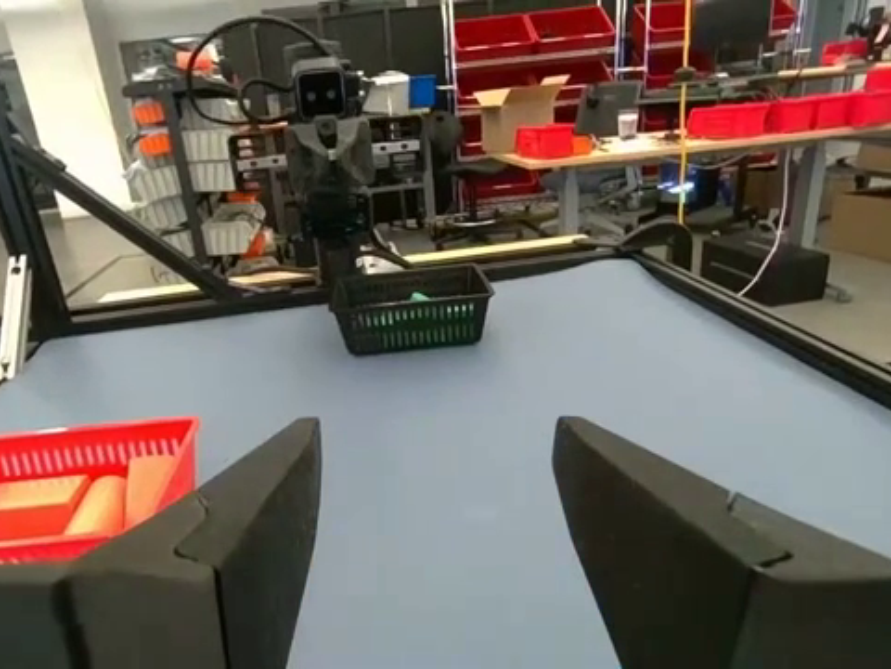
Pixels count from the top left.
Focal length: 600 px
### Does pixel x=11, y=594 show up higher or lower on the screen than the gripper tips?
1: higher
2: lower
2: lower

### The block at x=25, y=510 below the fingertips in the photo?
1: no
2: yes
2: yes

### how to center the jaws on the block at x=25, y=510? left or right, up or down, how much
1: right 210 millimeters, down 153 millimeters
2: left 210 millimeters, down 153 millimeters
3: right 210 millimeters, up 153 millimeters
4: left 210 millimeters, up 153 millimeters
2: left 210 millimeters, down 153 millimeters

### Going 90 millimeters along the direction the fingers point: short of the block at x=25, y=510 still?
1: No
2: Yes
2: Yes

